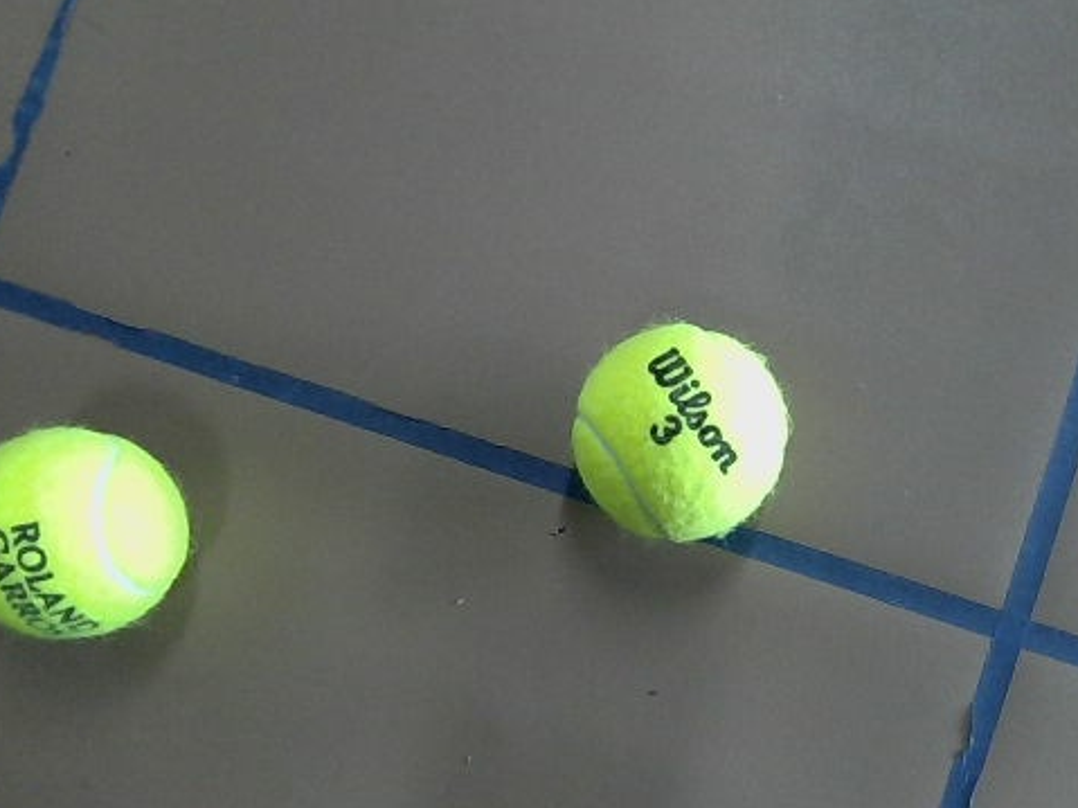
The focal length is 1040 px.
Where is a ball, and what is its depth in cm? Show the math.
Pixel: (75, 514)
Opposite edges: (78, 428), (78, 638)
Size in the image = 638 − 428 = 210 px
Actual size ≈ 6.6 cm
Distance from the camera = focal length × actual size / size in the image = 1040 × 6.6 / 210 = 32.7 cm
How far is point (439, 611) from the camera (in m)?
0.36
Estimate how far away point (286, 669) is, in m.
0.36
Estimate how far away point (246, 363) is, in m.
0.38
